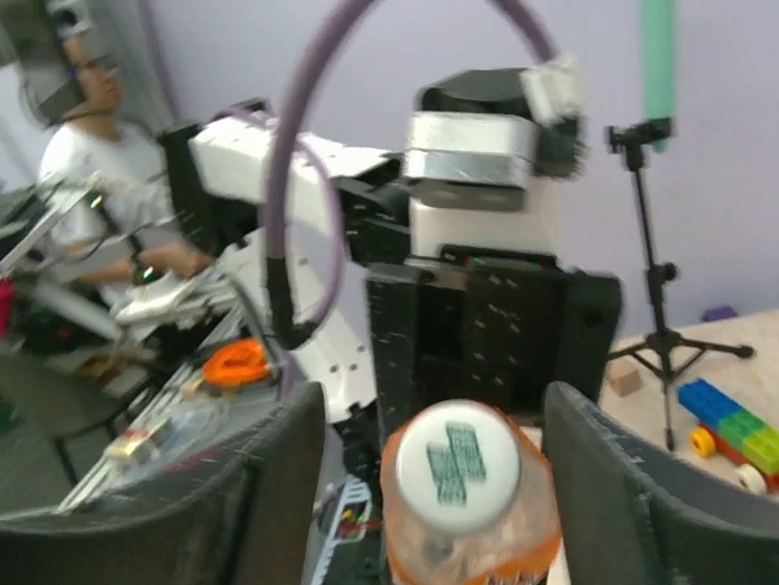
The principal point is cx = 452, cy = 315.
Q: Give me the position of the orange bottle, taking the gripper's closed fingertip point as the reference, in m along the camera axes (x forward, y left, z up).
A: -0.026, -0.009, -0.028
